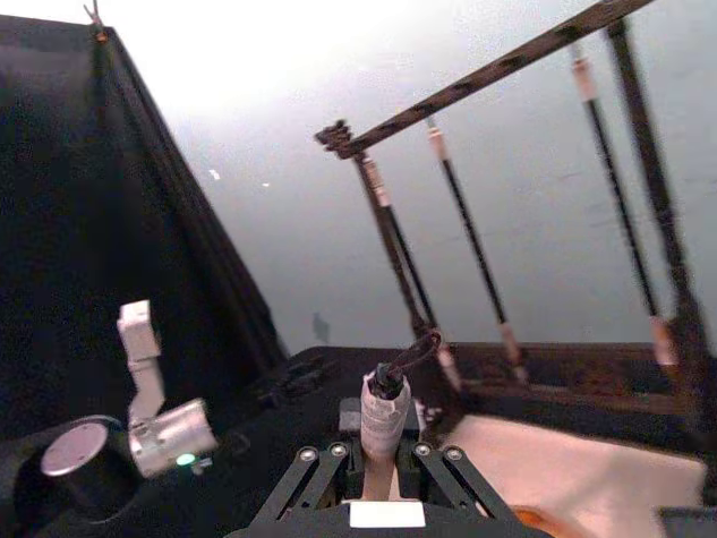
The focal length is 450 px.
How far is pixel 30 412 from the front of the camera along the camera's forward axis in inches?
33.39

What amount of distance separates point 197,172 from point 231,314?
14.00 inches

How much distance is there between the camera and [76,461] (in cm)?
40.7

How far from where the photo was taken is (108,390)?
931 millimetres

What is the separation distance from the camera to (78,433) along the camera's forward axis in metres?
0.436

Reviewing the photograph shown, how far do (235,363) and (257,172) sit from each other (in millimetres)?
483

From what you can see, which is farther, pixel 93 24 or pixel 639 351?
pixel 93 24

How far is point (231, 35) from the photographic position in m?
0.773

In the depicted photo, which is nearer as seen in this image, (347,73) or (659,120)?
(659,120)

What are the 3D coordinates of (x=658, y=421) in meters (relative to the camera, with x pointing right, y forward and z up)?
(0.271, 0.399, -0.138)

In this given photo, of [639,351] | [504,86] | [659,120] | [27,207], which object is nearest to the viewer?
[639,351]

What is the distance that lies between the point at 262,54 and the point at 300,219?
29.5 centimetres

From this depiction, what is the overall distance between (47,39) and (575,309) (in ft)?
3.813

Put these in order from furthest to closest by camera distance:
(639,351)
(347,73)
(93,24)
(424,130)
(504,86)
1. (93,24)
2. (347,73)
3. (424,130)
4. (504,86)
5. (639,351)

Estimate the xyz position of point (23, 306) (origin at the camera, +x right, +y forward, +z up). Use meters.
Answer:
(-0.656, 0.862, -0.073)

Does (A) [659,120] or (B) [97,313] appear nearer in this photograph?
(A) [659,120]

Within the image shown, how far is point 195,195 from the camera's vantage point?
1087 millimetres

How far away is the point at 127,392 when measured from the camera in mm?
953

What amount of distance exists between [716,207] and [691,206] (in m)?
0.018

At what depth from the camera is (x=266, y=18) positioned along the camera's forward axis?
0.696m

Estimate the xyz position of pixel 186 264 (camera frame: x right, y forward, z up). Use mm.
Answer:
(-412, 1063, 11)

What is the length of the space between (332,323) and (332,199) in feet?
0.966

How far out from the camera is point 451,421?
513mm
